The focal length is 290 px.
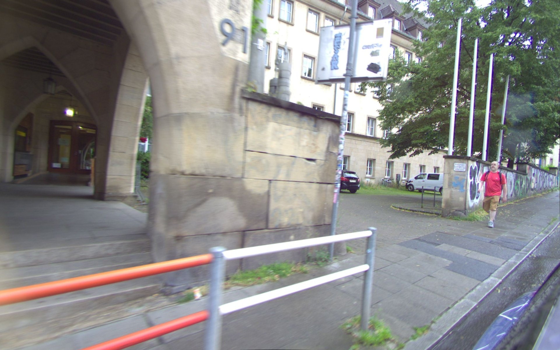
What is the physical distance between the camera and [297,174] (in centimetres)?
403

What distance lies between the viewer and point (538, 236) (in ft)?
22.2

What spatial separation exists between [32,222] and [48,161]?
12959 millimetres

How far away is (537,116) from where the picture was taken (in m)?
14.4

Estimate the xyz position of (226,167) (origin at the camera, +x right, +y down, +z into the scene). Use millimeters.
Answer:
(-574, -41, 3322)

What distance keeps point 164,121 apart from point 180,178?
672 millimetres

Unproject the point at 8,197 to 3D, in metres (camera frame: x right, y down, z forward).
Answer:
(-5.48, 0.51, 5.93)

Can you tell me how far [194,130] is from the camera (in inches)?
120

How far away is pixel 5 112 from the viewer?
9322mm

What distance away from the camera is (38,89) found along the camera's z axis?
975cm

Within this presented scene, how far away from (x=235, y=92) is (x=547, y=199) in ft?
58.0

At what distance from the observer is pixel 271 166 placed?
375 centimetres

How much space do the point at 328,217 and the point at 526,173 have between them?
1264 cm

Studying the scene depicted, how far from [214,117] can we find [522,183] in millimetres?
16408

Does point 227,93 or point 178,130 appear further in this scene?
point 227,93

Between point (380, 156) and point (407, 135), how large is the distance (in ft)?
38.5

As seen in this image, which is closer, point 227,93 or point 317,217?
point 227,93

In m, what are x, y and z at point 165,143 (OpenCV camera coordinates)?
(-1.22, -0.30, 3.20)

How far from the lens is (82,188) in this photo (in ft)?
29.1

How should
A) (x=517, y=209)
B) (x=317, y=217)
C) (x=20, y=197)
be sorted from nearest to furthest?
1. (x=20, y=197)
2. (x=317, y=217)
3. (x=517, y=209)

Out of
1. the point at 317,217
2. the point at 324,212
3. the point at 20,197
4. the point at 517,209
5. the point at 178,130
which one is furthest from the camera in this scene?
the point at 517,209

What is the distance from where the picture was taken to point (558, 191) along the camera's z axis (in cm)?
1989
